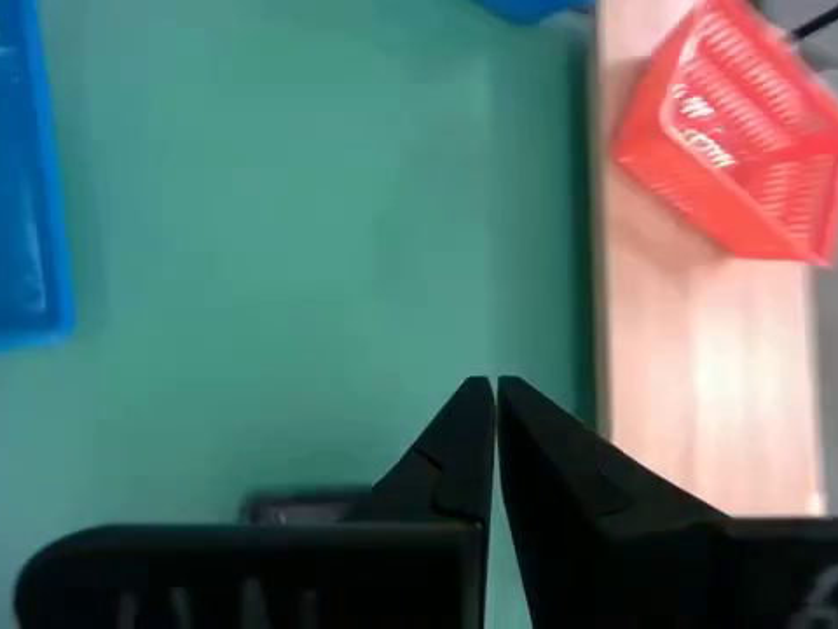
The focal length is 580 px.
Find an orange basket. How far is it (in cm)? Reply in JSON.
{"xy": [737, 140], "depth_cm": 41.4}
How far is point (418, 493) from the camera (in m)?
0.063
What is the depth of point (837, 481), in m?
1.711
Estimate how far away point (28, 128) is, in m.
0.252
